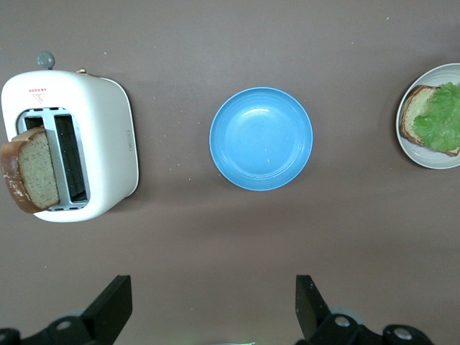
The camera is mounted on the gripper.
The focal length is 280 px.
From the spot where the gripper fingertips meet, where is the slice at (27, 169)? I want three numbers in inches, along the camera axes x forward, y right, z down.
7.3, -9.8, -2.8
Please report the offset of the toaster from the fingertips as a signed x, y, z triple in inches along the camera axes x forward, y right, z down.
8.7, -7.8, -6.1
